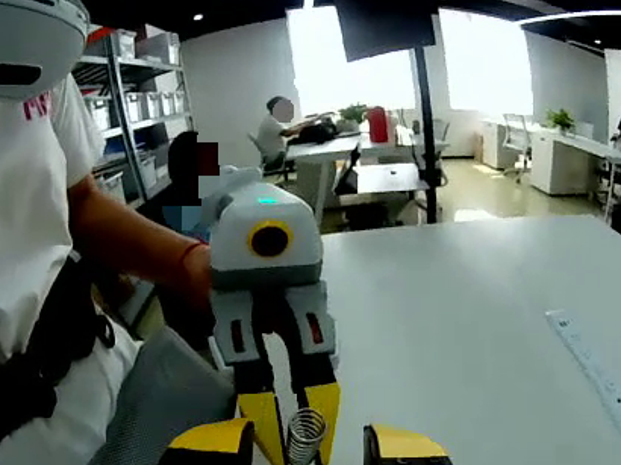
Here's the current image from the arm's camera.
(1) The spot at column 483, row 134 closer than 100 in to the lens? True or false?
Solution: false
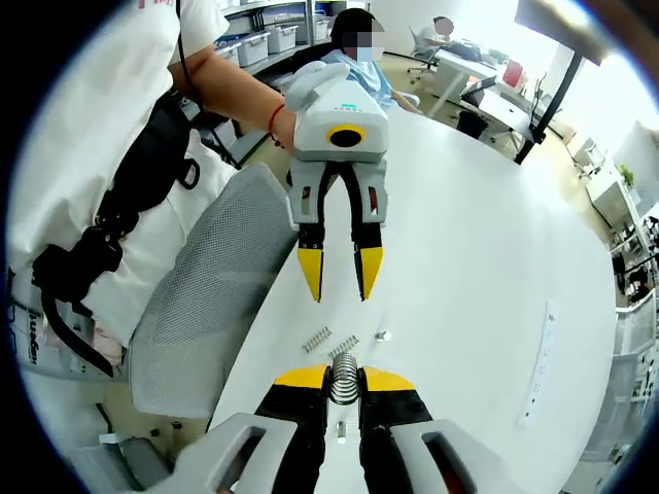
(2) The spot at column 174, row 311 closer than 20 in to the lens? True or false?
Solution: true
